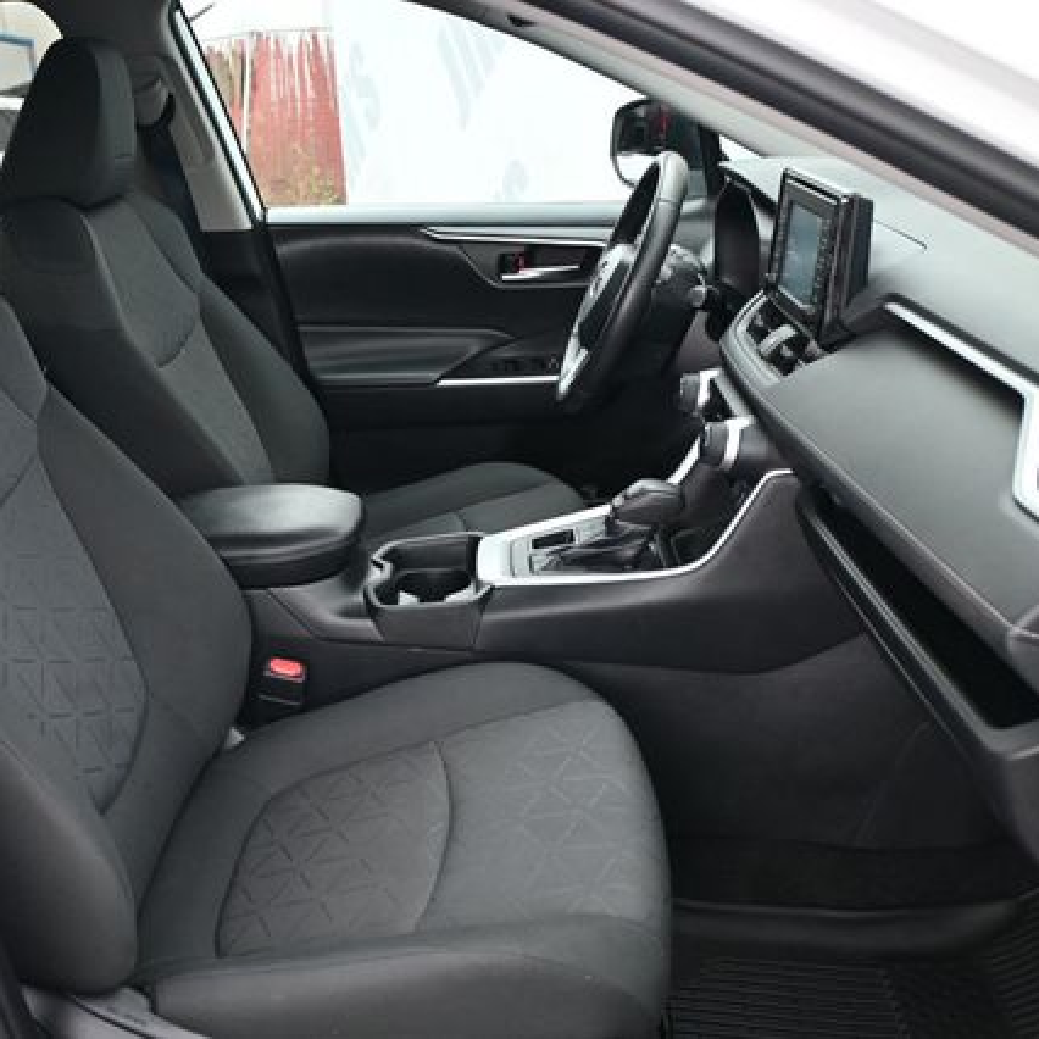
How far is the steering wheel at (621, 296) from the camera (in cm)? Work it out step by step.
Edges: (677, 152), (569, 410)
Actual span ≈ 38.2 cm
Span in the image = √((677 − 569)² + (410 − 152)²) = 280 px
Focal length ≈ 1260 px
Depth = focal length × actual span ÷ span in the image = 1260 × 38.2 ÷ 280 = 171.9 cm
